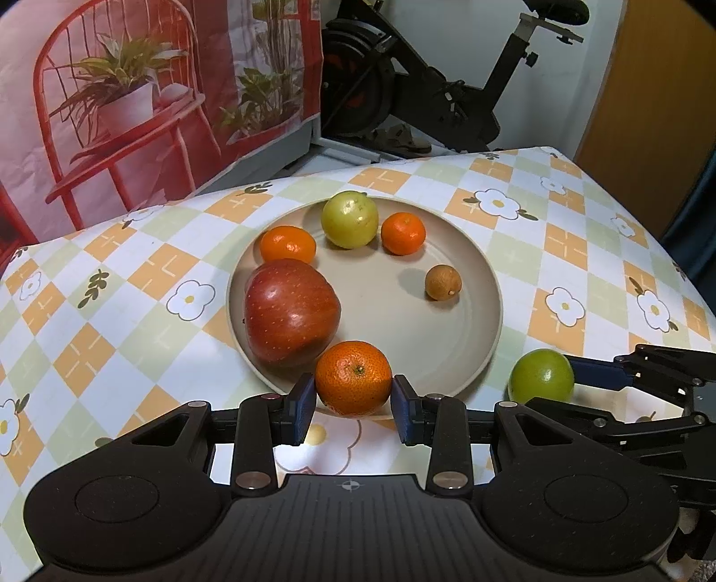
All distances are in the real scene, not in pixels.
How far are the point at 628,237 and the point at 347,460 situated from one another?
17.03 inches

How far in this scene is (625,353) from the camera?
226mm

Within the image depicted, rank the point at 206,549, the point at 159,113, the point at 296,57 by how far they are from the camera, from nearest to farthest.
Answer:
1. the point at 206,549
2. the point at 159,113
3. the point at 296,57

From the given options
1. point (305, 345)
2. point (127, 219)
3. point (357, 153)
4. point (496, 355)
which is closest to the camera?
point (305, 345)

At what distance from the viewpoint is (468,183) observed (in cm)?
36.3

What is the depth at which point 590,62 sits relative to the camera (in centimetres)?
74.4

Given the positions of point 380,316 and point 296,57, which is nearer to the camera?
point 380,316

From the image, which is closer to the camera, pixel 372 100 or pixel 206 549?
pixel 206 549

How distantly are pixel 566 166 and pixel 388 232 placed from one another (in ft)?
1.270

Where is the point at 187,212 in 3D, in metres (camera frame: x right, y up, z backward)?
(-0.178, 0.098, -0.326)

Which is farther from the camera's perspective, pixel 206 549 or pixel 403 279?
pixel 403 279

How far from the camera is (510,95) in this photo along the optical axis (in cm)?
104.0

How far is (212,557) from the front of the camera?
3.8 centimetres

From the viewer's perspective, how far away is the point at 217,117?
75.2cm

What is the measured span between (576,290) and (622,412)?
0.125 metres

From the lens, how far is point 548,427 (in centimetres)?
7.6

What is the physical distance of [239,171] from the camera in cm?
93.7

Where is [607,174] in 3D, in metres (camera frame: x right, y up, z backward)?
(0.619, 0.310, -0.589)

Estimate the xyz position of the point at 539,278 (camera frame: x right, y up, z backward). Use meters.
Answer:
(0.174, 0.022, -0.275)

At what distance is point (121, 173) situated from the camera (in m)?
0.581

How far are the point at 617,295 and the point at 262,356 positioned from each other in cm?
33.6

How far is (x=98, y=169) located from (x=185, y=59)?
0.324 meters

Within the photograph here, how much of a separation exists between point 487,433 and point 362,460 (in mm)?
115
